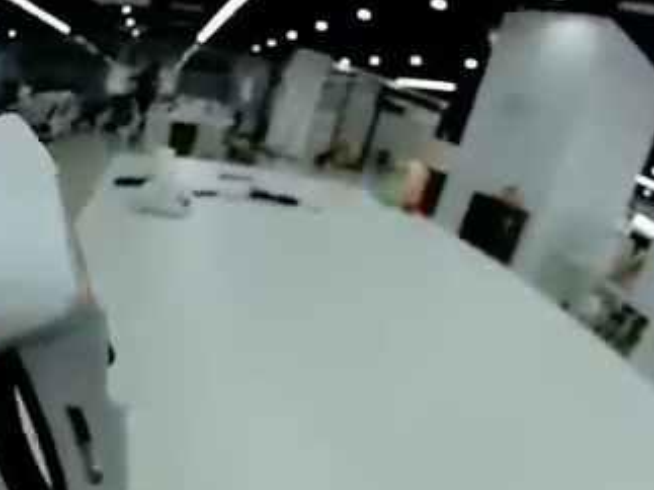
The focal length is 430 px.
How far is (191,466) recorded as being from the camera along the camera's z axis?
0.230 metres

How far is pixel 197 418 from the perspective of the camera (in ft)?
0.873

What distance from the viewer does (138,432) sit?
0.251 m

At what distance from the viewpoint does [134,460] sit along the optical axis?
23.2cm

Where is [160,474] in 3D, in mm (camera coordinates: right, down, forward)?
(-106, 137, 223)

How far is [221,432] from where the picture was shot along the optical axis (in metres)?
0.254

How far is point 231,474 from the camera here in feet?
0.737

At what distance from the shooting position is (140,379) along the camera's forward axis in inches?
11.78

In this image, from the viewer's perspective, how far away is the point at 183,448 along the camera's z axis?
243 mm

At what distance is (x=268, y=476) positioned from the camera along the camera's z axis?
22.3 centimetres
